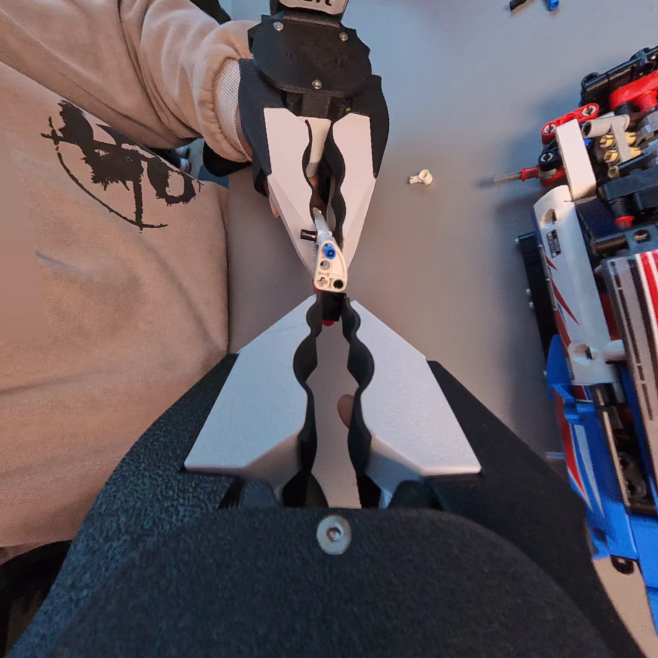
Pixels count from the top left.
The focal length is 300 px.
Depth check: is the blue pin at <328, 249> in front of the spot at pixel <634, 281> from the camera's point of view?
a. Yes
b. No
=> b.
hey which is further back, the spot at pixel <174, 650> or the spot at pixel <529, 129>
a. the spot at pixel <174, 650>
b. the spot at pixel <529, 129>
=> b.
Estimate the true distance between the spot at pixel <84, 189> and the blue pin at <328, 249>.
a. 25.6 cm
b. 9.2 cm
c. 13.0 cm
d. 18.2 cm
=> a.
